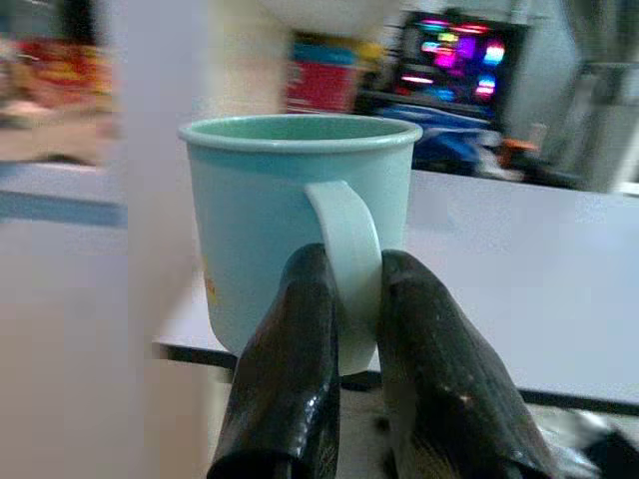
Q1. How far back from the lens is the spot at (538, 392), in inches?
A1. About 12.5 in.

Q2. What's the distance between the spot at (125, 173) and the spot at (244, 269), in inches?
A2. They're about 13.5 in apart.

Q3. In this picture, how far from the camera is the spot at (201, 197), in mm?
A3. Close to 127 mm.

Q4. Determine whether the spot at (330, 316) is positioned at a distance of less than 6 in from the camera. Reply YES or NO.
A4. YES

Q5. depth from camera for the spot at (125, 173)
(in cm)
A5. Somewhere near 40.8 cm.

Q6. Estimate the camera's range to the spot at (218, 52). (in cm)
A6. Maybe 39.1 cm.

